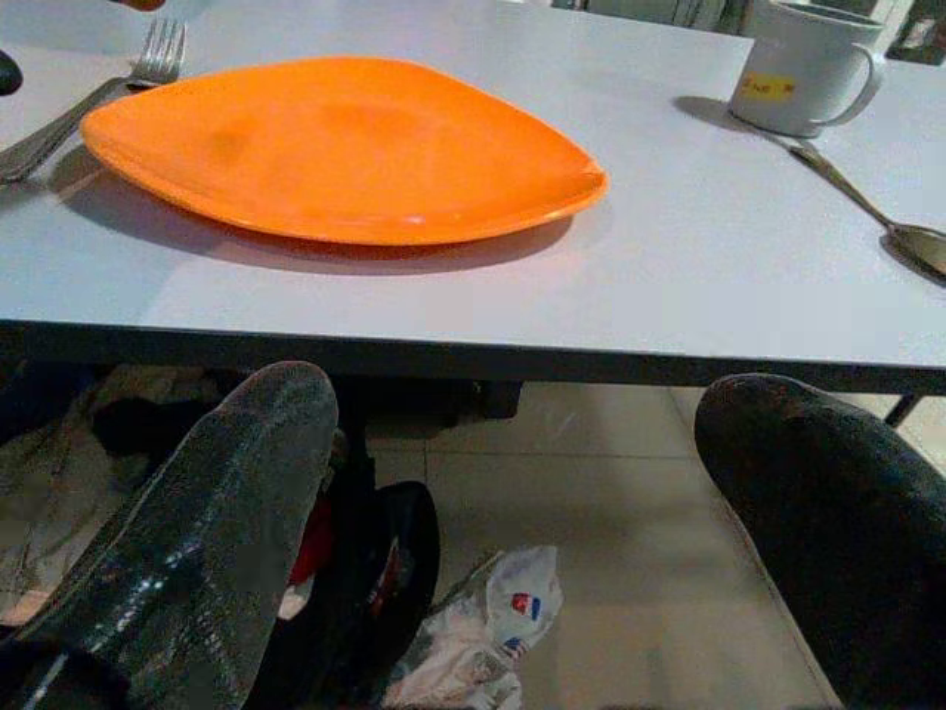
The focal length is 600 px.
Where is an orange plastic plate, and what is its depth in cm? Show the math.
Location: (336, 148)
Endpoints: (92, 151), (583, 151)
Size in the image = 583 − 92 = 491 px
Actual size ≈ 22.5 cm
Distance = focal length × actual size ÷ size in the image = 600 × 22.5 ÷ 491 = 27.5 cm
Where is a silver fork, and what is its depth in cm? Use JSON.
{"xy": [158, 62], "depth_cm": 34.7}
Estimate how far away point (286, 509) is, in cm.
7.8
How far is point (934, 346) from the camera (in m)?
0.241
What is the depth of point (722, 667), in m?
0.822
